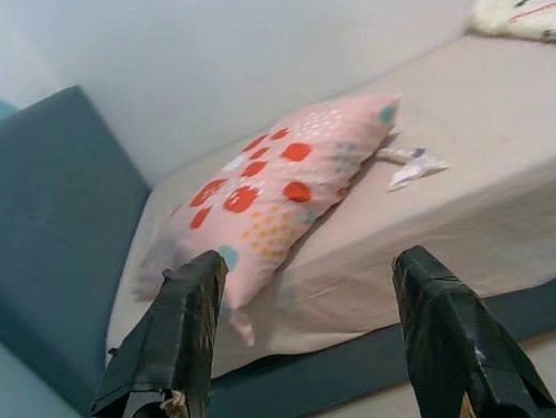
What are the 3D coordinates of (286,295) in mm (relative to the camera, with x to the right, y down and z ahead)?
(17, 171, 860)

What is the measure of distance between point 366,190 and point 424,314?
0.87 m

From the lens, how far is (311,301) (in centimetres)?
86.3

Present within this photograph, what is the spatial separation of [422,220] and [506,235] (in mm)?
157

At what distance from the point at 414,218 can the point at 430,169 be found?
0.14 m

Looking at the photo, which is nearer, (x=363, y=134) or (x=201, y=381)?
(x=201, y=381)

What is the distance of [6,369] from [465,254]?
918mm

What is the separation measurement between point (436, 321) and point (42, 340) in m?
0.95

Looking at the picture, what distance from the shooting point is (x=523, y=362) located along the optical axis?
7.0 cm

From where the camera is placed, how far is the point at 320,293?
0.85 m

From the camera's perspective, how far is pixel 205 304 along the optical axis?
3.32 inches

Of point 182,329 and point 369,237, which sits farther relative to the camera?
point 369,237

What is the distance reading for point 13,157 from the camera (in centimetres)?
99.0

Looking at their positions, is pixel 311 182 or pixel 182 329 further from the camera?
pixel 311 182

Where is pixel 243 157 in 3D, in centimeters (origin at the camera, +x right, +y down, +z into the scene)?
(-7.8, -11.8, 99.2)

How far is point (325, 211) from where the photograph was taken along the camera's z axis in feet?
2.95

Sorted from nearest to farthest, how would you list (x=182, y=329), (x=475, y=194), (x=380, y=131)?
(x=182, y=329) → (x=475, y=194) → (x=380, y=131)

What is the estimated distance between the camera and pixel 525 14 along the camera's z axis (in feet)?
4.11

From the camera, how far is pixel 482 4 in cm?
141.8

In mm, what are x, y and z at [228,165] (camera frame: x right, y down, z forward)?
(-112, -99, 995)

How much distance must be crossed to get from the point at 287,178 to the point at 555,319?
65.6cm

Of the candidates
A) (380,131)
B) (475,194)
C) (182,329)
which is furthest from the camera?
(380,131)

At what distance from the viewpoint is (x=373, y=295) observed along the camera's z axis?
85.8 cm
